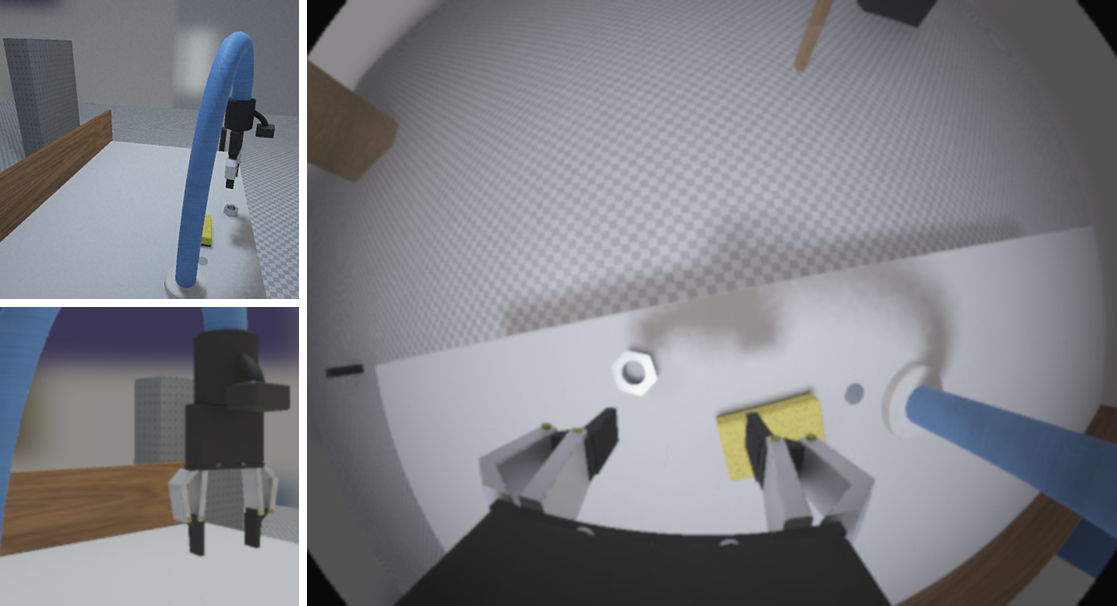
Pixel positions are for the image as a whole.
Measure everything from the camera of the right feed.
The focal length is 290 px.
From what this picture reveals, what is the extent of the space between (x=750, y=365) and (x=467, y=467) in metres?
0.42

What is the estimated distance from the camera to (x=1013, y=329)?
301mm

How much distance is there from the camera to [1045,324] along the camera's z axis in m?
0.31

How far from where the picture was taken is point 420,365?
268mm

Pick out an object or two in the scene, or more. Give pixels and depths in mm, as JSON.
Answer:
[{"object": "sponge", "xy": [781, 420], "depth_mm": 253}, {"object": "nut", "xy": [625, 378], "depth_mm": 269}, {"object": "coin", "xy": [855, 394], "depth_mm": 285}]

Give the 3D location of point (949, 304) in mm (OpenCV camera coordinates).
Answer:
(310, 3, 297)

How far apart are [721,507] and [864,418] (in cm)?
19.1

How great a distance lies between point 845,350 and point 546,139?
1333 mm

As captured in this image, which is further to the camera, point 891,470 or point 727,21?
point 727,21

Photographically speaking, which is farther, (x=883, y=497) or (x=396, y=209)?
(x=396, y=209)

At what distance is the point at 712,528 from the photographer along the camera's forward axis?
0.898 ft

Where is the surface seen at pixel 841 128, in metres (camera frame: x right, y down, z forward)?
(0.557, -0.755, 1.033)

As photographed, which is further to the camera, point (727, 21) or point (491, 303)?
point (727, 21)

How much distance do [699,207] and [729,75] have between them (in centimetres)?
69.0

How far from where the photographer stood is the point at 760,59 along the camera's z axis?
1041mm

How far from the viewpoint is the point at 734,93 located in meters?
1.02

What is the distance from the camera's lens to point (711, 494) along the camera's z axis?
0.906 ft

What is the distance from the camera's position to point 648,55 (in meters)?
1.02
